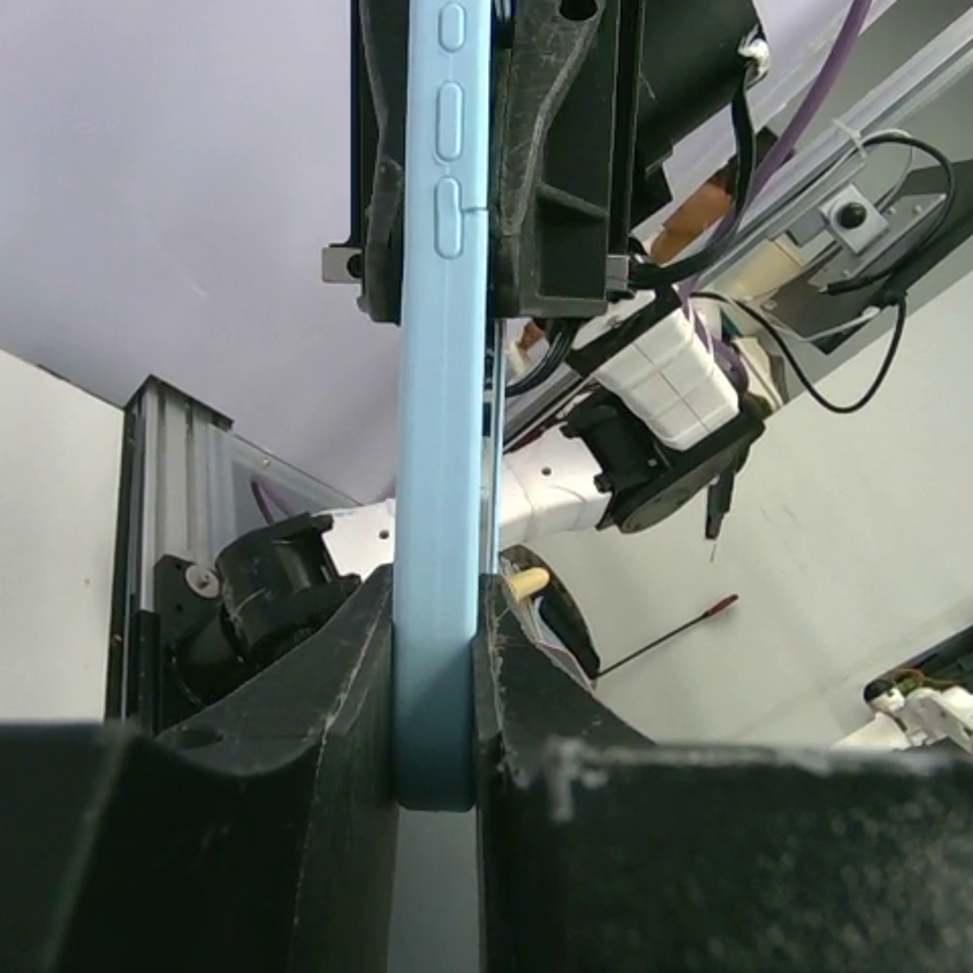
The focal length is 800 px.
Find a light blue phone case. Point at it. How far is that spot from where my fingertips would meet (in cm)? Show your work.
Where the fingertips would meet: at (439, 587), depth ≈ 14.9 cm
Light blue phone case: at (451, 39), depth ≈ 11.6 cm
Ahead = object depth - fingertip depth = 11.6 - 14.9 = -3.3 cm
Right of the fingertips ≈ 0.3 cm
Down from the fingertips ≈ -8.4 cm
Distance = √(ahead² + right² + down²) = √((-3.3)² + 0.3² + (-8.4)²) = 9.0 cm
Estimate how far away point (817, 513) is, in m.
2.47
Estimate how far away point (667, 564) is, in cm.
271.4
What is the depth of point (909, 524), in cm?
230.0
